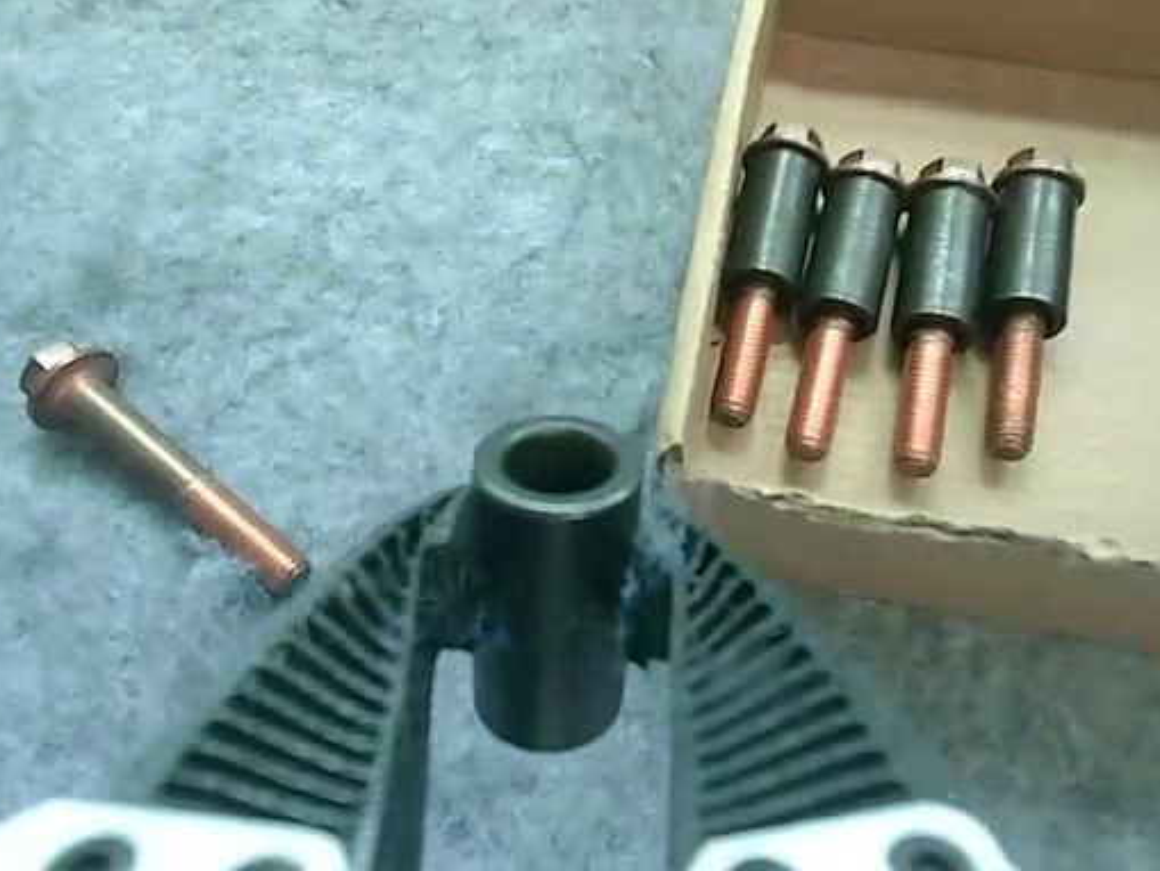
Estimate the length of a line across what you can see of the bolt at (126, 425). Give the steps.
Physical span ≈ 6.7 cm
Edge pixels: (30, 358), (284, 536)
Span in pixels = sqrt((284 - 30)^2 + (536 - 358)^2) = 310 px
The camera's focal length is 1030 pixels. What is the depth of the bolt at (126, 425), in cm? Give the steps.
Depth = focal length * physical span / span in pixels = 1030 * 6.7 / 310 = 22.3 cm
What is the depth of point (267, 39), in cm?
28.3
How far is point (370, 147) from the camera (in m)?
0.264
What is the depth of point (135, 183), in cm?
25.8
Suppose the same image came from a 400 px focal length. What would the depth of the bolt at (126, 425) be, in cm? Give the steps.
Depth = focal length * physical span / span in pixels = 400 * 6.7 / 310 = 8.6 cm
